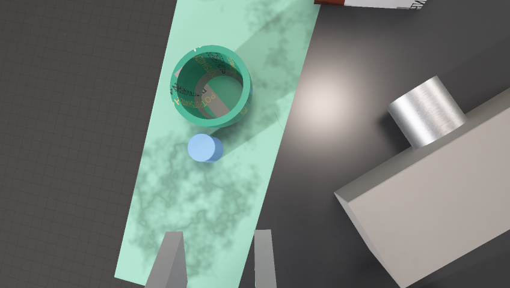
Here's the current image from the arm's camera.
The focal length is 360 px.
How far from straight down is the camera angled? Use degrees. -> 9
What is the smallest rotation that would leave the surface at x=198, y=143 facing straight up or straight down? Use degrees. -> 0
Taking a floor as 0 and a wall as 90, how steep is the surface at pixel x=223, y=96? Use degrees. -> 0
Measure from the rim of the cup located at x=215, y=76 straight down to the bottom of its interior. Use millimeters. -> 40
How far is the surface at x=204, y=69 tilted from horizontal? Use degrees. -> 80
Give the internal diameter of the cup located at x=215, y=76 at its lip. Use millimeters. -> 47
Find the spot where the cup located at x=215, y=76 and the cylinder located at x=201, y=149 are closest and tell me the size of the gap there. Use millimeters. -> 5
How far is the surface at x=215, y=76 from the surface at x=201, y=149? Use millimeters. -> 63
